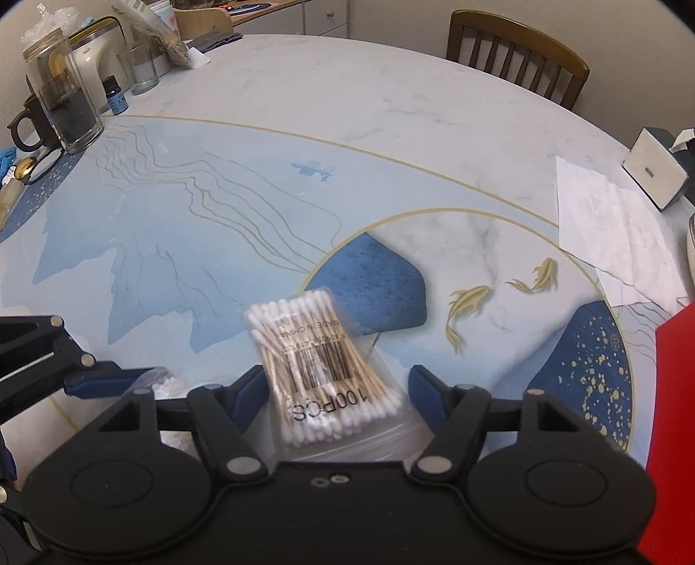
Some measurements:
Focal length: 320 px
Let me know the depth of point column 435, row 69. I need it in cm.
35.5cm

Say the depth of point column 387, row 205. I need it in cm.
22.4cm

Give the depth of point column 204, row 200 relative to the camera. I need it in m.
0.229m

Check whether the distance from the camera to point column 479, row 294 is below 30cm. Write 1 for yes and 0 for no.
1

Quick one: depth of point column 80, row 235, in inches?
8.5in

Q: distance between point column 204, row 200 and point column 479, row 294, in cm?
21.0cm

